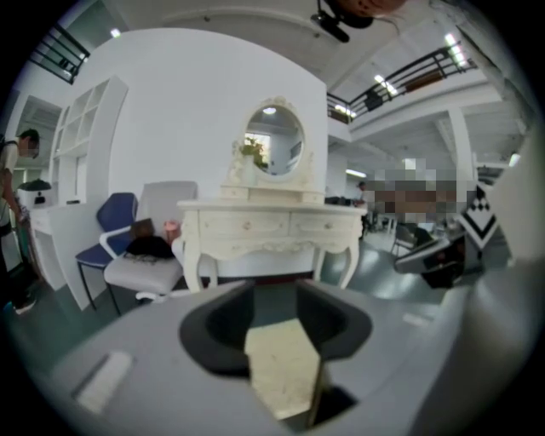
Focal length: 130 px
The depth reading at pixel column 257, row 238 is 22.0 inches.
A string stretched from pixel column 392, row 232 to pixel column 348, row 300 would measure 246.9 inches.
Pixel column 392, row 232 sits 160.7 inches from the camera.
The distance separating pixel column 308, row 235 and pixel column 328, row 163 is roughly 167.8 inches.
